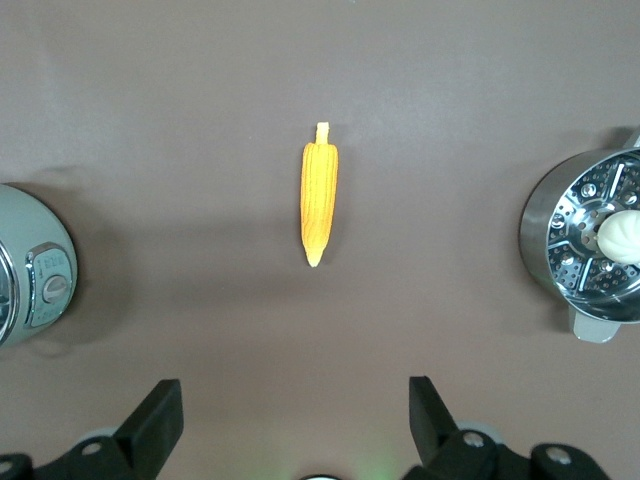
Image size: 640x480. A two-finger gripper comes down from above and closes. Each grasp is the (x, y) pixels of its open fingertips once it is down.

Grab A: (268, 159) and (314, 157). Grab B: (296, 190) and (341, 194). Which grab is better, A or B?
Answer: B

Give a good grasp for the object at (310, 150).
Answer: [[295, 194], [342, 198]]

